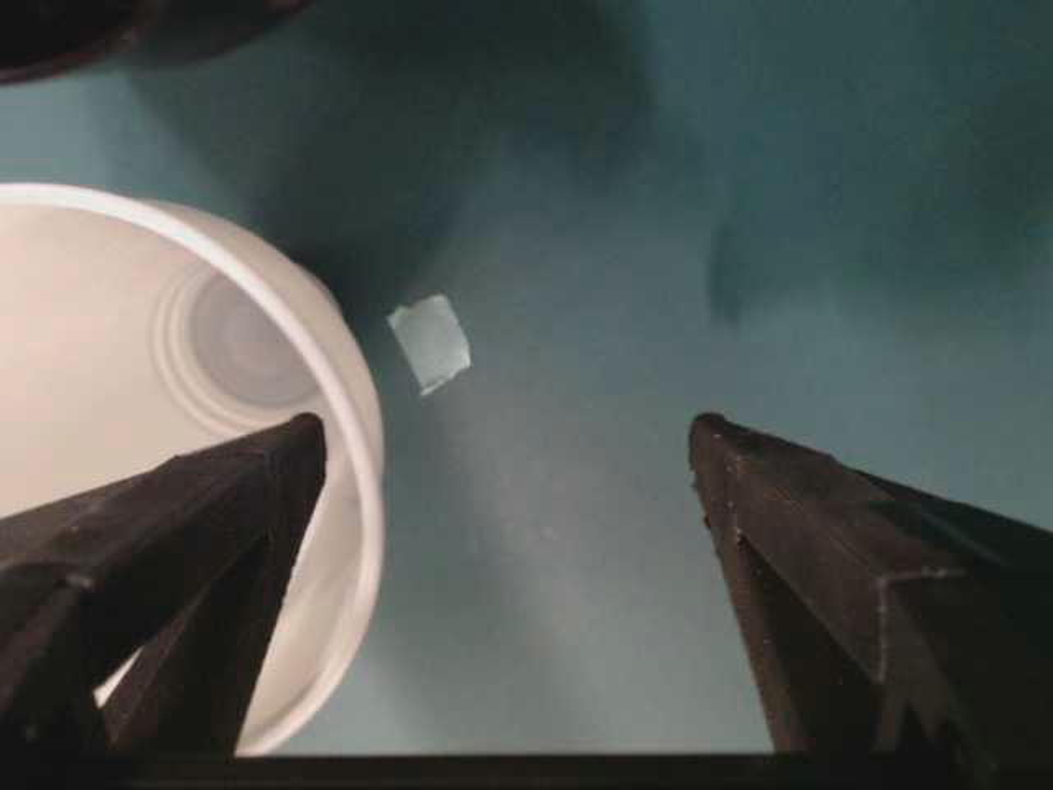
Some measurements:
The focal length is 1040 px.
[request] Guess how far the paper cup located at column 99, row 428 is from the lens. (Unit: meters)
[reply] about 0.18 meters
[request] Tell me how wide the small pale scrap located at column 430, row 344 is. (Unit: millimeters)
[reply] about 13 millimeters
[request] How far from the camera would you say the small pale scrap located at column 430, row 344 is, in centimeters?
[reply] about 19 centimeters
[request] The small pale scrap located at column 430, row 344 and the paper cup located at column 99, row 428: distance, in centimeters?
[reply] about 6 centimeters
